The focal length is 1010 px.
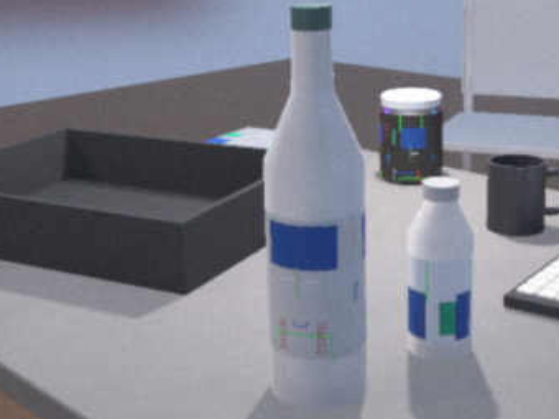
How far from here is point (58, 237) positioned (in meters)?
1.062

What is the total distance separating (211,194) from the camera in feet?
4.309

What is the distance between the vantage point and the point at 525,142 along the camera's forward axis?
277.4cm

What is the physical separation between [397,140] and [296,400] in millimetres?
622

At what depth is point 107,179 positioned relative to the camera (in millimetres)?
1392

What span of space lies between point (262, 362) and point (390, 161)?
55.7 centimetres

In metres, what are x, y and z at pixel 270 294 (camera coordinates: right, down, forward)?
(-0.007, 0.065, 0.774)

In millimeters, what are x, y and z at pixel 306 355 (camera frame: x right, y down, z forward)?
(20, 109, 763)

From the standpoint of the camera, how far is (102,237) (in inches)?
40.62

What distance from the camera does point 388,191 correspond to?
132.9 centimetres

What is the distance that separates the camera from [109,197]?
1326mm

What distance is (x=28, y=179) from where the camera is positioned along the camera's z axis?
53.11 inches

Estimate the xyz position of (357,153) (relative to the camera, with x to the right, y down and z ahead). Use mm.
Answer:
(57, -41, 739)

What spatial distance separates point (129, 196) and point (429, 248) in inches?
23.80

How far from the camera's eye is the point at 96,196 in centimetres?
133.5
